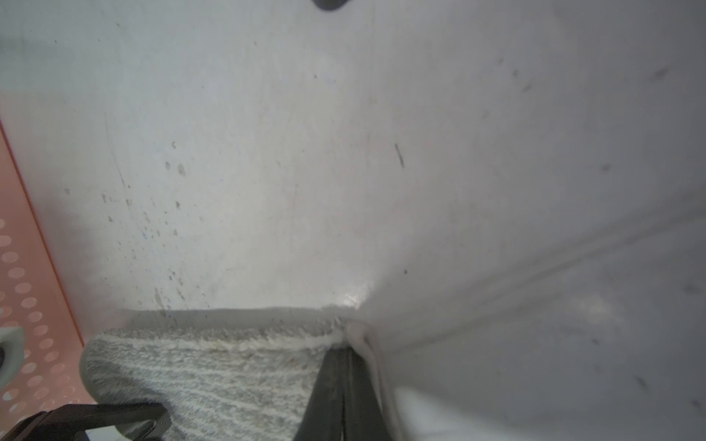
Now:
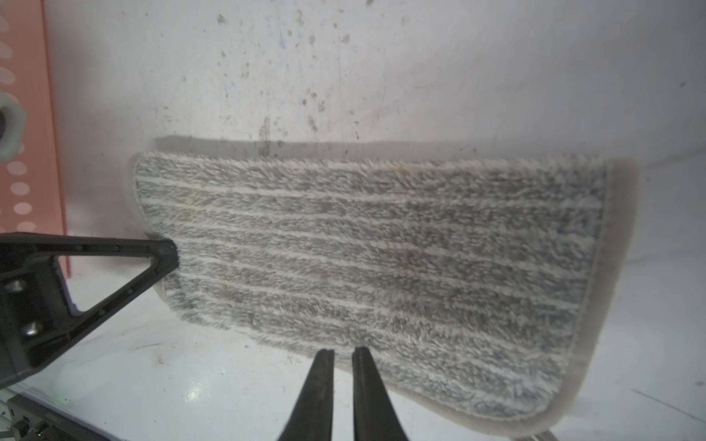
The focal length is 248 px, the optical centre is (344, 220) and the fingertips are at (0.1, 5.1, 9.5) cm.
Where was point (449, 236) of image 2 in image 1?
[272, 398]
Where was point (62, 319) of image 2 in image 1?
out of view
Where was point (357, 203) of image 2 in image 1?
[204, 375]
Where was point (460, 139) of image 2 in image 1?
[266, 307]
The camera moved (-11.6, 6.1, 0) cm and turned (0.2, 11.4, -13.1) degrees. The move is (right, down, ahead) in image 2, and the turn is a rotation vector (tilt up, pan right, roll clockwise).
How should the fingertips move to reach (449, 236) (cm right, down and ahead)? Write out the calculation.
Same point in image 1: (272, 398)
Lens distortion: small
Without the rotation = (272, 398) rotated by (-0.2, -11.4, 13.1) degrees = (170, 388)
Shift in x = 170 - 449 = -279 px
Pixels from centre = 170 - 344 = -174 px
Depth = (focal length * move right - pixels from centre * move ahead) / shift = (248 * (-11.6) - (-174) * 0) / (-279) = (-2876.8 - 0) / (-279) = -2876.8 / (-279) = 10.3 cm
Right of the camera = (x - centre x) * depth / focal length = (449 - 344) * 10.3 / 248 = 4.4 cm
Down from the camera = (y - centre y) * depth / focal length = (236 - 220) * 10.3 / 248 = 0.7 cm
From the fingertips = (right, down, depth) - fingertips = (4.4, 0.7, 10.3) - (0.1, 5.1, 9.5) = (4.3, -4.4, 0.8) cm
Between the fingers? no
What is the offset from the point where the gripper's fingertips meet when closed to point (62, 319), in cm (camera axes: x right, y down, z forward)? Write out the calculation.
Same point in image 1: out of view, so can't triangulate
Estimated depth ≈ 12.5 cm
Right of the camera ≈ -14.3 cm
Down from the camera ≈ 4.7 cm
From the fingertips = (right, down, depth) - fingertips = (-14.3, 4.7, 12.5) - (0.1, 5.1, 9.5) = (-14.4, -0.4, 3.0) cm
Between the fingers? no
